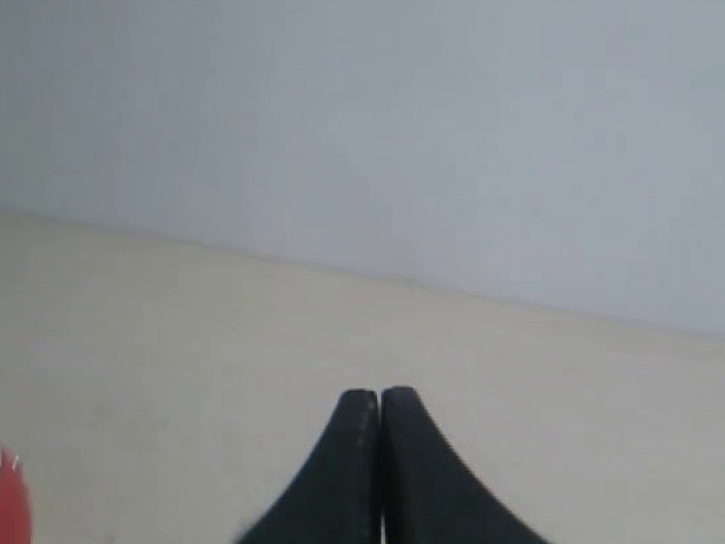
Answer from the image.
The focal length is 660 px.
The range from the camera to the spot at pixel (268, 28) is 0.65 meters.
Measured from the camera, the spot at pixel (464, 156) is 0.67 meters away.
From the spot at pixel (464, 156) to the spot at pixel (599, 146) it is 0.13 meters.
